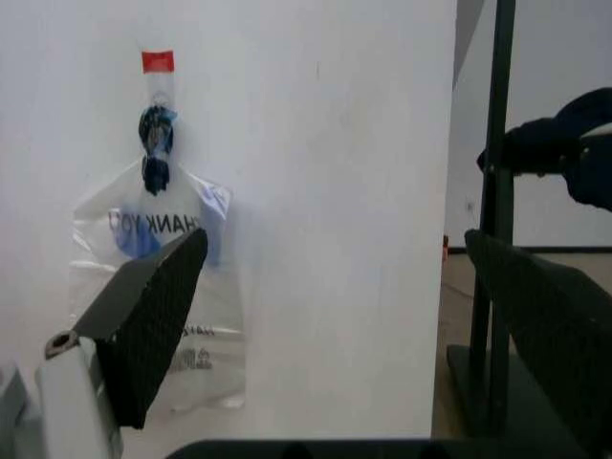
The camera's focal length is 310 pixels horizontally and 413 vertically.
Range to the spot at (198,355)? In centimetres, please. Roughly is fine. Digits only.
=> 57
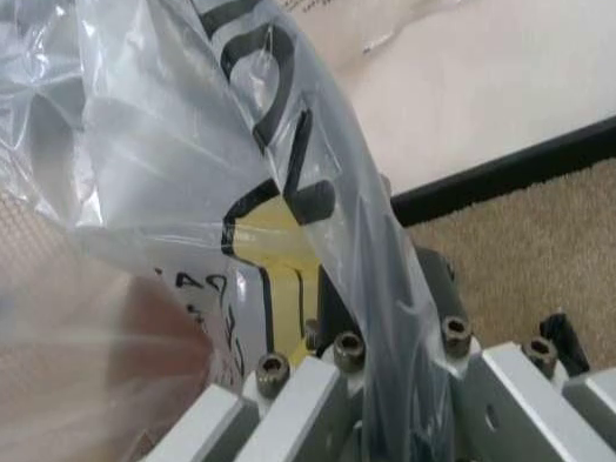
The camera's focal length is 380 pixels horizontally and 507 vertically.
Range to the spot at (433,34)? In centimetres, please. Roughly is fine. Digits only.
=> 40
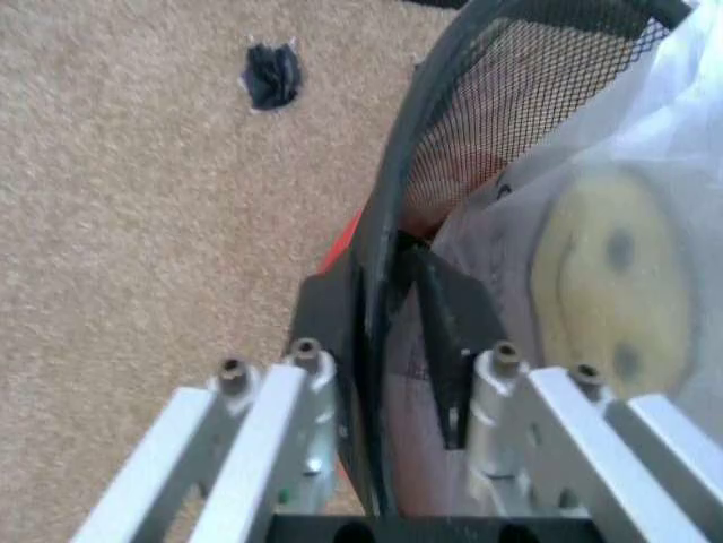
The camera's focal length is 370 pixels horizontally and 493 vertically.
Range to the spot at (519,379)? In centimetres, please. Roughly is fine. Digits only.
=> 9
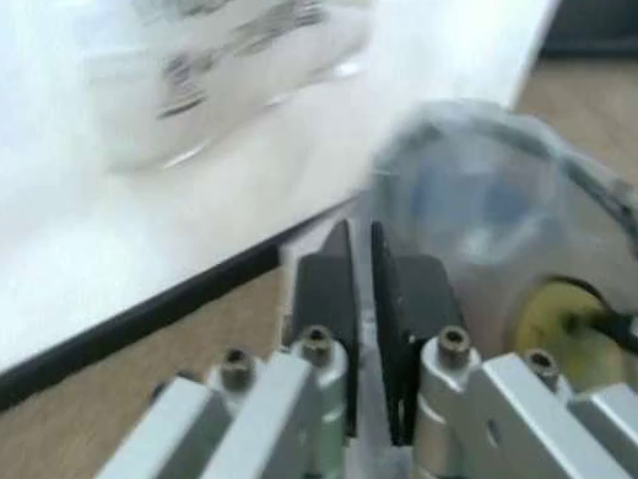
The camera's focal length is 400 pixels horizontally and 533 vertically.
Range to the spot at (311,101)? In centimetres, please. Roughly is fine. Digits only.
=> 47
